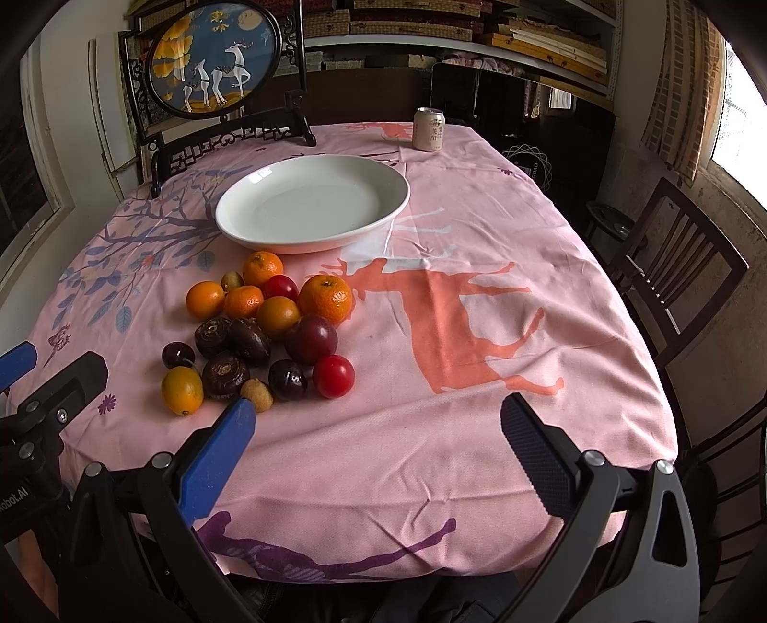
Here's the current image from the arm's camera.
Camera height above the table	195 millimeters
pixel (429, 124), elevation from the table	59 millimeters
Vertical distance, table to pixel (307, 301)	20 millimeters
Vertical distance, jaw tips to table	72 millimeters
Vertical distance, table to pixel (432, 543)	0 millimeters
